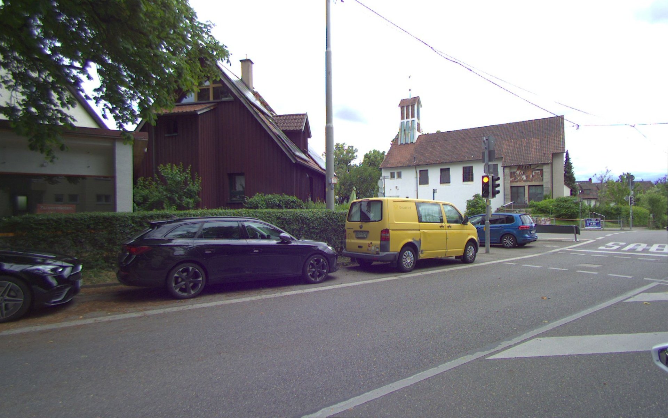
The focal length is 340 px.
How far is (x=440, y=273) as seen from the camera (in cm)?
837

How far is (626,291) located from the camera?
258 inches

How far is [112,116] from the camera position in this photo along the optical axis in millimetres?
7484

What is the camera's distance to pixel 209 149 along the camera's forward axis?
16.4 metres

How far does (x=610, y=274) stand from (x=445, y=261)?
4.05 m

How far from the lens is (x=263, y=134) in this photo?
637 inches

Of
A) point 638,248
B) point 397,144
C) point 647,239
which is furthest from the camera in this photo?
point 397,144

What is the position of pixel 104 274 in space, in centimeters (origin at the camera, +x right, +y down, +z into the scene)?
(-502, 131, 742)

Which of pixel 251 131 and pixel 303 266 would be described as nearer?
pixel 303 266

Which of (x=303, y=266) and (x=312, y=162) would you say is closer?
(x=303, y=266)

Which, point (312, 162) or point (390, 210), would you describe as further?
point (312, 162)

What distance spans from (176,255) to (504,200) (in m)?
45.9

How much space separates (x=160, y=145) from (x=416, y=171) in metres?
43.2

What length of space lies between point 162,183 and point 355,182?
1041cm

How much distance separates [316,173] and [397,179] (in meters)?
36.6

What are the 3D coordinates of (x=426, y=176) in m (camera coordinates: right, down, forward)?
(13.81, -5.24, 52.96)

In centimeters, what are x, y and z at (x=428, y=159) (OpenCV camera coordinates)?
(1387, -757, 5188)

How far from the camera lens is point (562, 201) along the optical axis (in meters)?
33.8

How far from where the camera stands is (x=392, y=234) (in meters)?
8.90

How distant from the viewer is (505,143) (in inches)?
1877

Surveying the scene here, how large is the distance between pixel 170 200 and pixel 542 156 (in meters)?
43.9

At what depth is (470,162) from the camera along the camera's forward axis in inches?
1940

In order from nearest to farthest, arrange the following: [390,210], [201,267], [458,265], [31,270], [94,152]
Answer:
[31,270]
[201,267]
[390,210]
[458,265]
[94,152]
